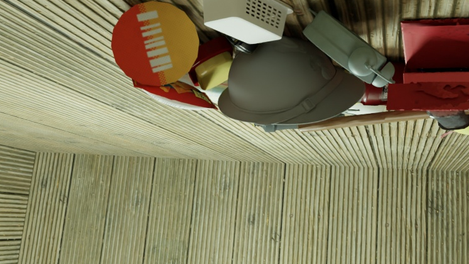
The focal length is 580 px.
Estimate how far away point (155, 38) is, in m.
0.839
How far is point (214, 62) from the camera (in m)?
1.017
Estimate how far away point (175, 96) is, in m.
0.983
